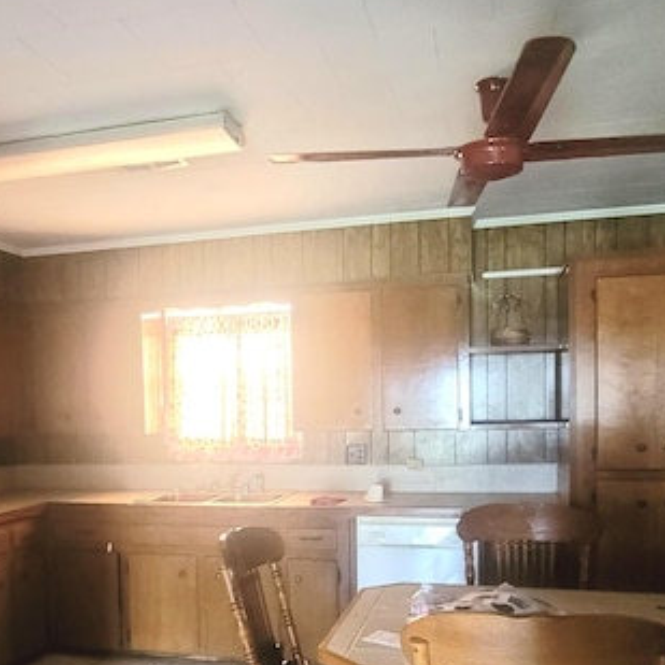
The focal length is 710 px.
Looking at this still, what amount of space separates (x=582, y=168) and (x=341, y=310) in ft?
4.84

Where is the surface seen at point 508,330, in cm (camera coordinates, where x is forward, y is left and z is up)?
(398, -93, -2)

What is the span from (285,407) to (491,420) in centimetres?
121

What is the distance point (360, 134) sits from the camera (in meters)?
3.03

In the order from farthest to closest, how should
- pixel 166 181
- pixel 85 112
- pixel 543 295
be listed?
pixel 543 295 → pixel 166 181 → pixel 85 112

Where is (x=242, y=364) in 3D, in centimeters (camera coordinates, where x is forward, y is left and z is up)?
(444, 57, -22)

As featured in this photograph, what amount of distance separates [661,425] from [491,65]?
5.86 feet

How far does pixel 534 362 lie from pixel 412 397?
2.27ft

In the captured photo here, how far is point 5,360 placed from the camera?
4401 mm

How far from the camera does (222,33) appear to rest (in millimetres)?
2166

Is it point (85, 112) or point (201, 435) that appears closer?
point (85, 112)

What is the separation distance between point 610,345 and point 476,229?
3.82ft

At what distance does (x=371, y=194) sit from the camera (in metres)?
3.87

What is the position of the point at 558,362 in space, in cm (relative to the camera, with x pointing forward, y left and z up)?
(409, -123, -20)

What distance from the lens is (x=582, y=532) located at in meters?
2.66

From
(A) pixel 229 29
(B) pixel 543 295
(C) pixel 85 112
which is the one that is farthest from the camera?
(B) pixel 543 295

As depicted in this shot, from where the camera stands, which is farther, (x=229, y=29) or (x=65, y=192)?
(x=65, y=192)

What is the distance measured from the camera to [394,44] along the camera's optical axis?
2306 millimetres

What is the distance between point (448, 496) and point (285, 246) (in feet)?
5.80

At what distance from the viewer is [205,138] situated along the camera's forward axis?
9.01 feet

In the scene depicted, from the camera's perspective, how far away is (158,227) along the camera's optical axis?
431cm

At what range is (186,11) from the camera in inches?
80.2
